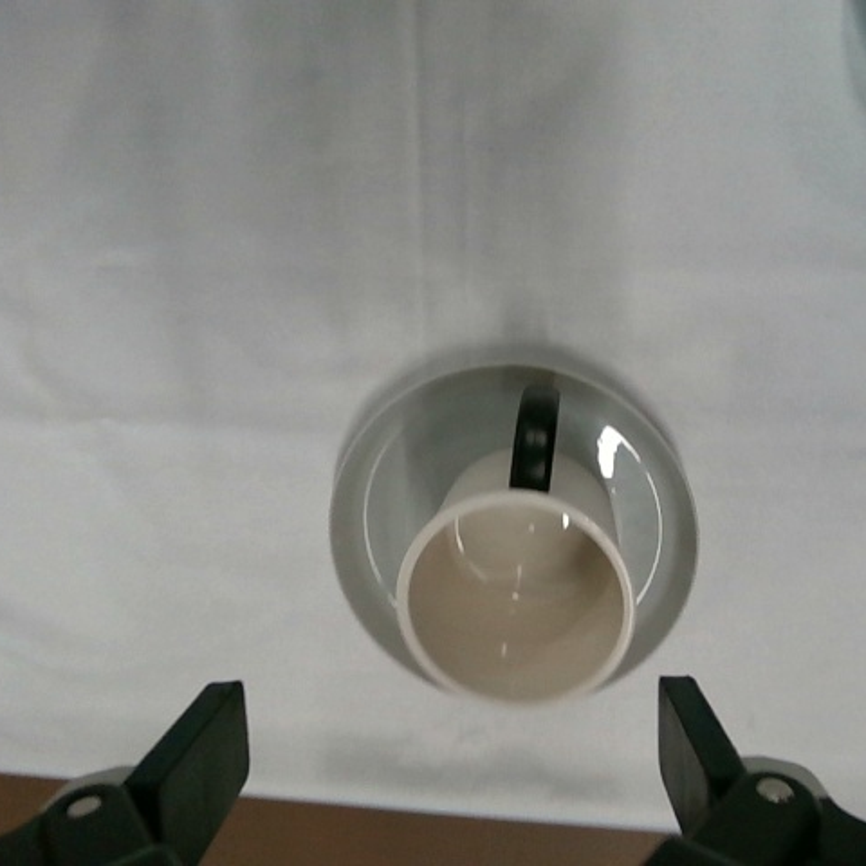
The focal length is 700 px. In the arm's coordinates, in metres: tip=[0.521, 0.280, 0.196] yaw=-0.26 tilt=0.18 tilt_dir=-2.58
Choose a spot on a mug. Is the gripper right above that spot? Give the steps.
Mug: pixel (516, 599)
Spot straight below the gripper: (520, 461)
Offset right in the picture ≈ -0.002 m
Offset up in the picture ≈ -0.071 m
Picture right, in the arm's axes = (cos(yaw), sin(yaw)) = (cos(-0.26), sin(-0.26)) = (0.966, -0.257)
Picture up, in the arm's axes = (-sin(yaw), cos(yaw)) = (0.257, 0.966)
Move = offset right × picture right + offset up × picture up = -0.002 × (0.966, -0.257) + (-0.071) × (0.257, 0.966) = (-0.020, -0.068) m
New position = tip + move = (0.521, 0.280) + (-0.020, -0.068) = (0.501, 0.212) m
Distance to move = √((-0.020)² + (-0.068)²) = 0.071 m
Lined up (within 0.02 m)? 0.071 ≥ 0.02, so no
